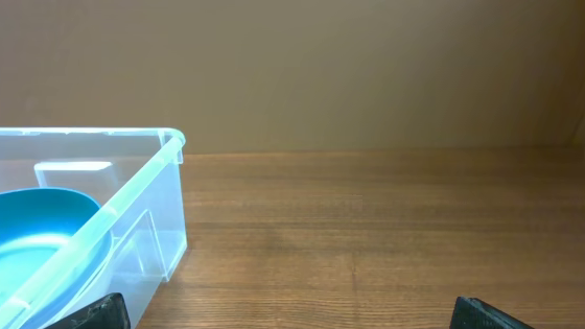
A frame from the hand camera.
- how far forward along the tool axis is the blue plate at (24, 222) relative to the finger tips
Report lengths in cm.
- 23.5 centimetres.
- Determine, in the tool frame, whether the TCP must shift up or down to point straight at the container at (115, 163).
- Down.
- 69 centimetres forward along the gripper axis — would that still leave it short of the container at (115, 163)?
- Nope.
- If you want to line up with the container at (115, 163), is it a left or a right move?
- Left.
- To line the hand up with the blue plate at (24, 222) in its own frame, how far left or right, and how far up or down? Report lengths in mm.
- Left 293 millimetres, down 112 millimetres.
